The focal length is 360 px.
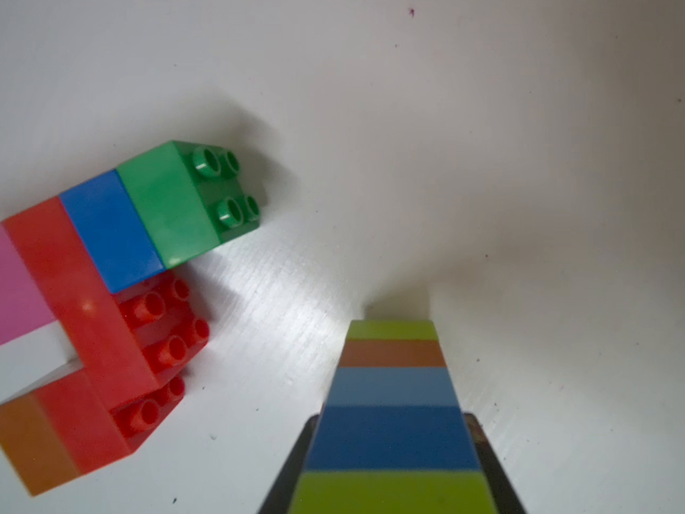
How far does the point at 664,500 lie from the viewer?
0.150m

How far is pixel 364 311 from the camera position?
0.145 meters

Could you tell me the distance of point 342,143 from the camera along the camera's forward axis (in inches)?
5.21

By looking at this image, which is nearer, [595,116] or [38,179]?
[595,116]

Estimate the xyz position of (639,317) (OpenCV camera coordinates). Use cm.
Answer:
(12.4, 2.4, 13.6)

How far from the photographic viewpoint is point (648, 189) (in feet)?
0.414

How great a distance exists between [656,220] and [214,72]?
0.177 metres

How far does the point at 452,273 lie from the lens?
13.9cm

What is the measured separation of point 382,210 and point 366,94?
1.58 inches

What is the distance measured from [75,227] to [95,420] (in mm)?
61

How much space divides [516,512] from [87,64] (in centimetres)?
17.5

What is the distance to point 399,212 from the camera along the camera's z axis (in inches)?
5.35

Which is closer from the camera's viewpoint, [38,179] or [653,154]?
[653,154]

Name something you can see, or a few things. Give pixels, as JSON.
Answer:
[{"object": "brick column", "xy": [394, 420]}]

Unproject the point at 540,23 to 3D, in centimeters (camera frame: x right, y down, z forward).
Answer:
(7.3, -8.0, 11.9)

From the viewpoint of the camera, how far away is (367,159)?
13.3cm

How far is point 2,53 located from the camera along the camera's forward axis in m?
0.137
